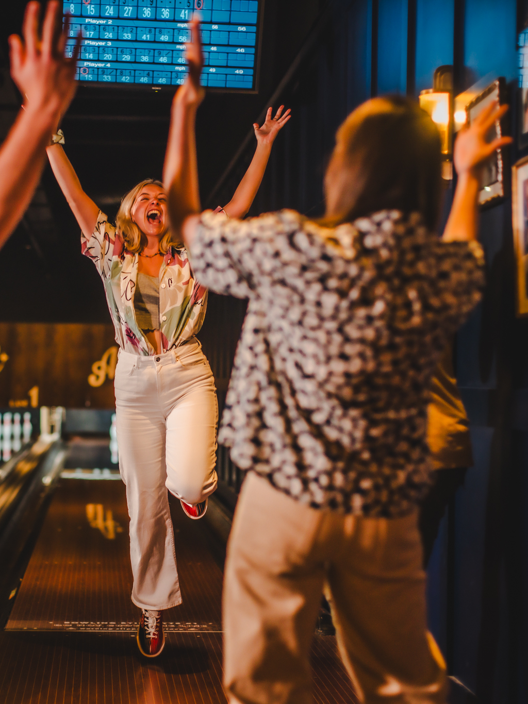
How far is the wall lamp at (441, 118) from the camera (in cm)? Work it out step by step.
Endpoints: (444, 65), (444, 179)
Actual size ≈ 38.7 cm
Apparent size = 179 - 65 = 114 px
Focal length ≈ 680 px
Depth = focal length × actual size / apparent size = 680 × 38.7 / 114 = 230.8 cm
